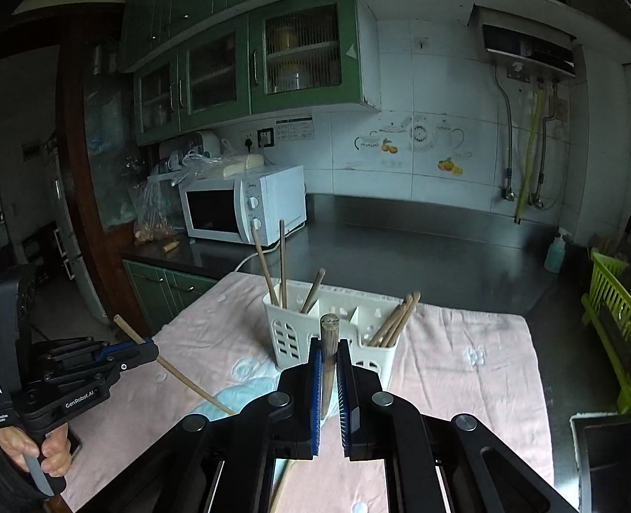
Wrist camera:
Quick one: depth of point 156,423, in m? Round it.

about 0.32 metres

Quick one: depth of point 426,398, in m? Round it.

about 0.35 metres

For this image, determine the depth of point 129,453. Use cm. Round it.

about 26 centimetres

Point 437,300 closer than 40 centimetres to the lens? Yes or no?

no

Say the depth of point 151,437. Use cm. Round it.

about 30 centimetres

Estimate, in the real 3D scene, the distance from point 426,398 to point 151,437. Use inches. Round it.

about 17 inches

